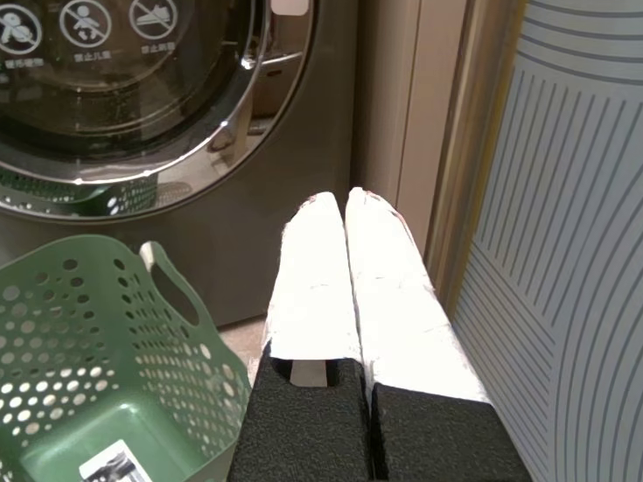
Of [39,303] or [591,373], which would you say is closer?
[591,373]

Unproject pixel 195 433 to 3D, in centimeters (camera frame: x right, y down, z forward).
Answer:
(-17.5, 26.2, 77.0)

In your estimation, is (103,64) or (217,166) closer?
(103,64)

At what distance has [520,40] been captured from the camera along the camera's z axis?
394 millimetres

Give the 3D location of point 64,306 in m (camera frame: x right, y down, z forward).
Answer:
(-0.343, 0.087, 0.736)

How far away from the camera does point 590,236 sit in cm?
37.4

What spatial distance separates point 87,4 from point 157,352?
0.436m

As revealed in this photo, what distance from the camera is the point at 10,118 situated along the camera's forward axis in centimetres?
63.3

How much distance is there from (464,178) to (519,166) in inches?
2.21

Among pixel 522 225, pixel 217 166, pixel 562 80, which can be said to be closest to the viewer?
pixel 562 80

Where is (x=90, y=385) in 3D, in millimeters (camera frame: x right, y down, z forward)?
(-342, 212, 820)

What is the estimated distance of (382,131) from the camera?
0.831 meters

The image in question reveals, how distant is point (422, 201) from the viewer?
89.6 centimetres

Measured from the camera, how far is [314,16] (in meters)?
0.676

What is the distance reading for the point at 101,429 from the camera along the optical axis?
0.826 meters

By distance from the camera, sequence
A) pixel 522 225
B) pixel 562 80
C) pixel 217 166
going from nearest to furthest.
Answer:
pixel 562 80 → pixel 522 225 → pixel 217 166

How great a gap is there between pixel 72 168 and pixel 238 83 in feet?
0.759

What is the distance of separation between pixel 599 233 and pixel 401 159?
49.3 cm

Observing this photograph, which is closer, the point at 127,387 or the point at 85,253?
the point at 85,253

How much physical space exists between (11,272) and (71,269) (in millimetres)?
72

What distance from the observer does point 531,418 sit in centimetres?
48.4

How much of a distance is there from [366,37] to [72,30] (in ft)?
1.212

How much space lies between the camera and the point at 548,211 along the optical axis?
0.405 meters
